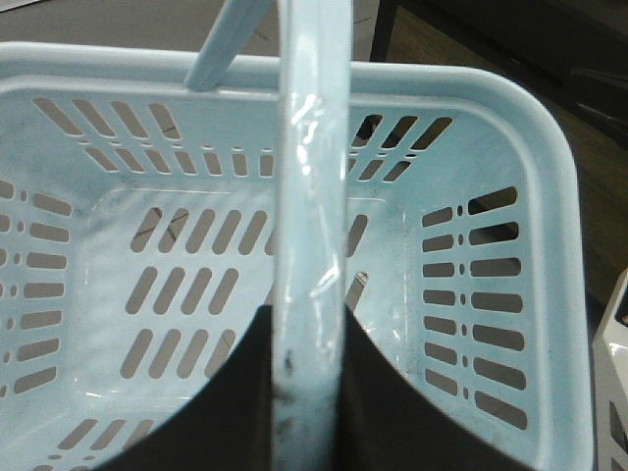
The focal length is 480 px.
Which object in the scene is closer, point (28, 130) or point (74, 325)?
point (28, 130)

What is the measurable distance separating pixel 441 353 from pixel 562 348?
0.348ft

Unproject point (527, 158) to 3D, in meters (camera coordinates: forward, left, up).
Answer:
(0.210, -0.097, 0.025)

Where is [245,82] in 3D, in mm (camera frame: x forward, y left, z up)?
(202, 23, 56)

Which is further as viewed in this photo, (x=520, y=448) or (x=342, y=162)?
(x=520, y=448)

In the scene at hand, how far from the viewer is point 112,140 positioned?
0.265m

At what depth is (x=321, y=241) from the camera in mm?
93

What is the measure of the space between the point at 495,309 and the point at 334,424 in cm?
18.3

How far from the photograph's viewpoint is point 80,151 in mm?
272

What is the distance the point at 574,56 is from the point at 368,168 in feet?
2.852

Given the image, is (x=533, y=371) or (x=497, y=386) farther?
(x=497, y=386)

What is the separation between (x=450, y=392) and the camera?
28.9 centimetres

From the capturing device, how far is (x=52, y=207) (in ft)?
0.972

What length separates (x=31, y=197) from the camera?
0.873 feet

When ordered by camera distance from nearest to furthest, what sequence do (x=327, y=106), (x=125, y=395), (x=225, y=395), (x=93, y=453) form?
(x=225, y=395), (x=327, y=106), (x=93, y=453), (x=125, y=395)

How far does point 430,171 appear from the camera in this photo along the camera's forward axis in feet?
0.914

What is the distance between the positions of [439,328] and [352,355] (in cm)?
22.5

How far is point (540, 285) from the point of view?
0.204m

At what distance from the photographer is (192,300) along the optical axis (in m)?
0.321

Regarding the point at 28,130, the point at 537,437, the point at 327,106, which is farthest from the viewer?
the point at 28,130

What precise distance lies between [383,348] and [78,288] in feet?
0.657

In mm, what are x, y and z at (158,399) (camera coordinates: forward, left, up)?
(304, 89, -114)

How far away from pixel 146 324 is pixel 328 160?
0.840 ft
